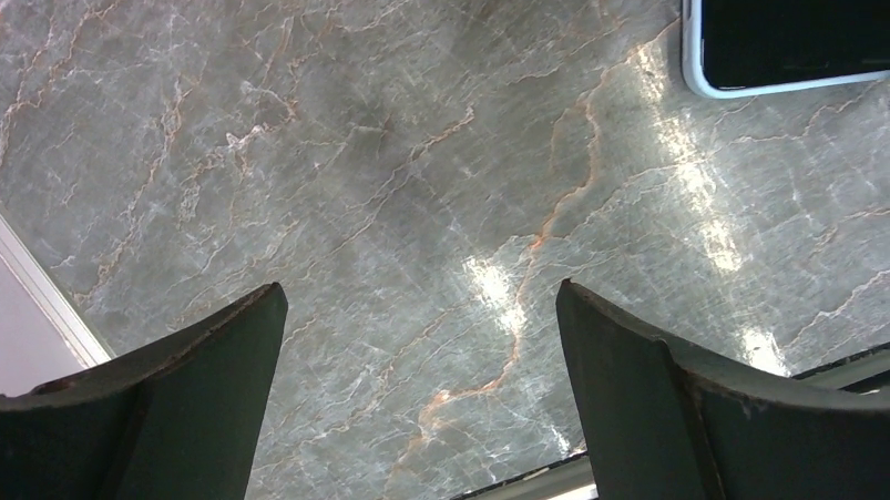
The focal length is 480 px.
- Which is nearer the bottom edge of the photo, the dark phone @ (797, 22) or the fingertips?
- the fingertips
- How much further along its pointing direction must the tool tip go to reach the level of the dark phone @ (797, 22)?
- roughly 10.1 cm
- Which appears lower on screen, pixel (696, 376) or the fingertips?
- pixel (696, 376)
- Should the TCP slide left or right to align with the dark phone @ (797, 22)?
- right
